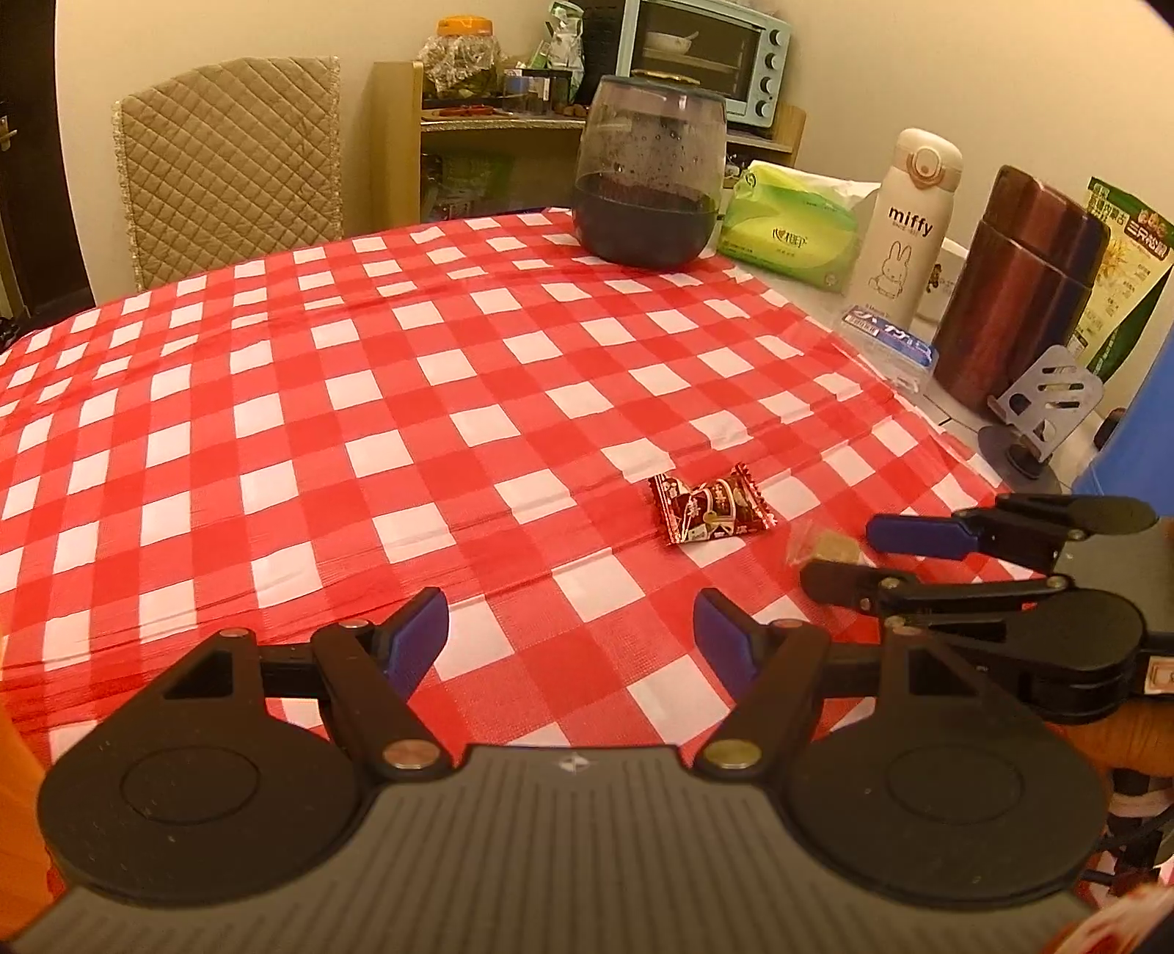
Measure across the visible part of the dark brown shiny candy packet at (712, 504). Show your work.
Real size ~ 2.6 cm
Edges: (710, 481), (717, 538)
Size in the image = sqrt((717 - 710)**2 + (538 - 481)**2) = 57 px
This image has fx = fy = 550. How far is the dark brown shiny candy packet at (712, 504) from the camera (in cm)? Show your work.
Distance from the camera = focal length * real size / size in the image = 550 * 2.6 / 57 = 25.1 cm
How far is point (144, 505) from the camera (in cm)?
20.2
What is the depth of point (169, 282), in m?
0.77
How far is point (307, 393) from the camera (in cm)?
27.3
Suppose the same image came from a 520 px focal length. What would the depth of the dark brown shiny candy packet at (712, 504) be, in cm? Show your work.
Distance from the camera = focal length * real size / size in the image = 520 * 2.6 / 57 = 23.7 cm
